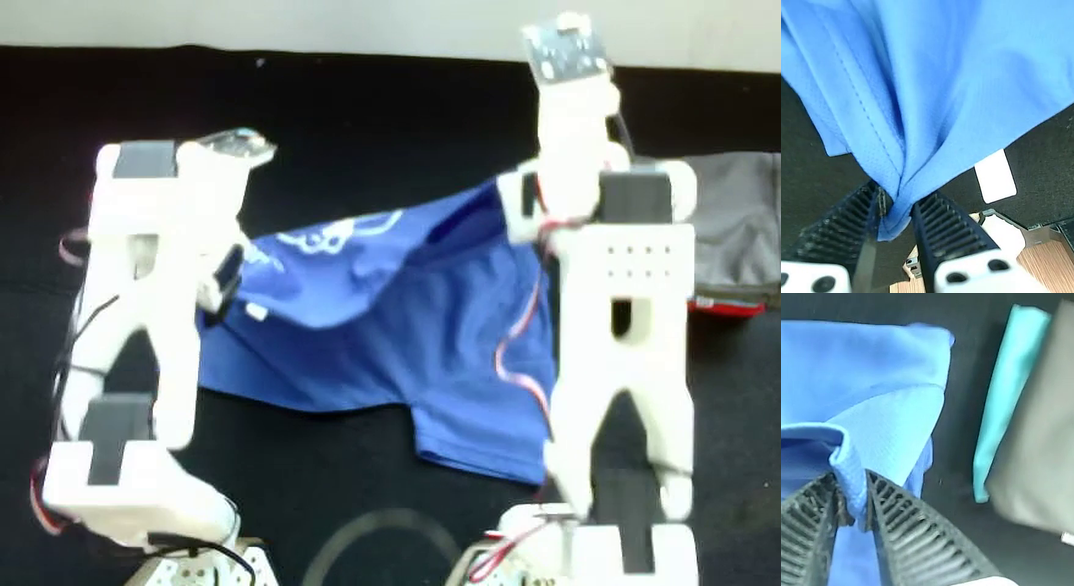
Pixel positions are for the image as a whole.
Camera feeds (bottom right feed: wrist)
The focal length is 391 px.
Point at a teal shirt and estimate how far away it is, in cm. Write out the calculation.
Location: (1009, 386)
Opposite edges: (973, 486), (1033, 306)
Apparent span = √((1033 - 973)² + (486 - 306)²) = 190 px
True span ≈ 14.0 cm
Distance from the camera = focal length × true span / apparent span = 391 × 14.0 / 190 = 28.8 cm
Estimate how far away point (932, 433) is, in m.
0.30
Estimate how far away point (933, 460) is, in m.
0.30
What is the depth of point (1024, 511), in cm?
24.0
